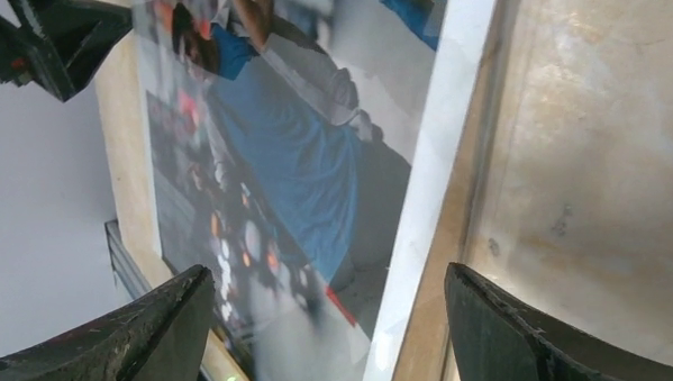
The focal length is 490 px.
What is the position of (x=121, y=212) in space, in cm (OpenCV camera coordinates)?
(-25.0, 2.7, 56.7)

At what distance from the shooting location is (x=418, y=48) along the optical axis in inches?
5.91

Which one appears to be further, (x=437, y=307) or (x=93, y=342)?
(x=437, y=307)

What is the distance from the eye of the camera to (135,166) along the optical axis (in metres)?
0.46

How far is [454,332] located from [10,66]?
1.042 feet

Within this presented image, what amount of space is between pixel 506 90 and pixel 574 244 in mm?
45

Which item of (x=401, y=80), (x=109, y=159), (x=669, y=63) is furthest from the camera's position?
(x=109, y=159)

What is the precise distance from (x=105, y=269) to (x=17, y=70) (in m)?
0.44

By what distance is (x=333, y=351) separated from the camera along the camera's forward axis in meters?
0.24

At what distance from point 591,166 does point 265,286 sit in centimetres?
20.7

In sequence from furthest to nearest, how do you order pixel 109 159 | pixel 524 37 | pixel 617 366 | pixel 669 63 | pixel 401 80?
pixel 109 159
pixel 401 80
pixel 524 37
pixel 669 63
pixel 617 366

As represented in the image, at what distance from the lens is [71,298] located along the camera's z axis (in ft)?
2.22

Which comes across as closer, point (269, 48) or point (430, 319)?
point (430, 319)

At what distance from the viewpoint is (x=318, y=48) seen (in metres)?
0.19

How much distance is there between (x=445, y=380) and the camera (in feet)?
0.60

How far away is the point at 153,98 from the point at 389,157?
0.25 metres

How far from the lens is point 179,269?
0.42m

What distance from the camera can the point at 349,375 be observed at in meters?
0.23

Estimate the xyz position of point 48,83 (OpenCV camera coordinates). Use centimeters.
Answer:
(-18.7, -6.9, 31.7)

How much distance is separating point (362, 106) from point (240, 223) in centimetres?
14.1

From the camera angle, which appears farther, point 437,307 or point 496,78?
point 437,307

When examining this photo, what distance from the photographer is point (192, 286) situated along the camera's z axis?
12.5 cm

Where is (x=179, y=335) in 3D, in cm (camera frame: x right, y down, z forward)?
(-3.7, 3.4, 11.4)
